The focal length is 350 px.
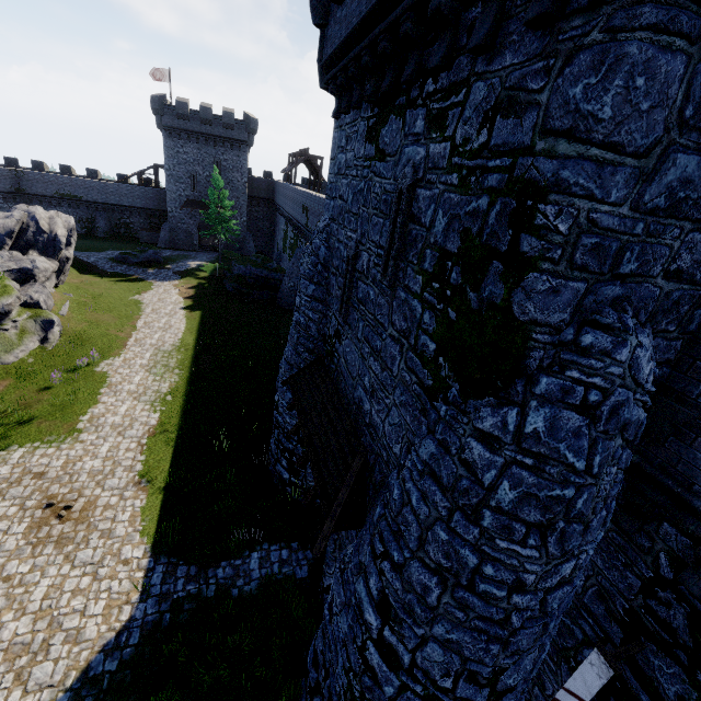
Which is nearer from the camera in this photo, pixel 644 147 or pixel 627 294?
pixel 644 147

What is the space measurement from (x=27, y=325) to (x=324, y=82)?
19.9 metres

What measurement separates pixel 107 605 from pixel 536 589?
10.9 meters

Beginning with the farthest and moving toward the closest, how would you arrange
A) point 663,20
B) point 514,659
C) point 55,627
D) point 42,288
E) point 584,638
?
point 42,288 > point 55,627 > point 584,638 > point 514,659 > point 663,20

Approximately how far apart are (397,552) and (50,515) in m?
12.0

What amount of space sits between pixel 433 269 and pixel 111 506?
13.2m

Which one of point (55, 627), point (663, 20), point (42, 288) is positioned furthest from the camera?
point (42, 288)

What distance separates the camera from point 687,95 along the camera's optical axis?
9.84 feet

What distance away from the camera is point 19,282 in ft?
66.3

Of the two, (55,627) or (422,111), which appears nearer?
(422,111)

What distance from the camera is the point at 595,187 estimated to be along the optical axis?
3217 millimetres

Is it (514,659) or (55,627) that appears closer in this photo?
(514,659)

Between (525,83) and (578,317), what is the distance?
8.29 feet

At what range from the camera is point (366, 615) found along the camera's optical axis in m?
5.84

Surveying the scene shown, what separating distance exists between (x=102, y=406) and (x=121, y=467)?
173 inches

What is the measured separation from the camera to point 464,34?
4656 millimetres

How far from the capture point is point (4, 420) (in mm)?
14578

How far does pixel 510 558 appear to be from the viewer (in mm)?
4281

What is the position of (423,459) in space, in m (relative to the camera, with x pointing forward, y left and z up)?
(5.24, -1.09, -1.63)

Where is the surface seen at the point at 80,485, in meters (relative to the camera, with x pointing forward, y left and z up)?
(12.38, 9.53, -4.78)

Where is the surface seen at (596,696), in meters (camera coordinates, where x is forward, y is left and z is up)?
(6.18, -4.33, -6.09)

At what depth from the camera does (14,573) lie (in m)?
9.62

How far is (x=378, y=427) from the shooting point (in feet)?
23.6
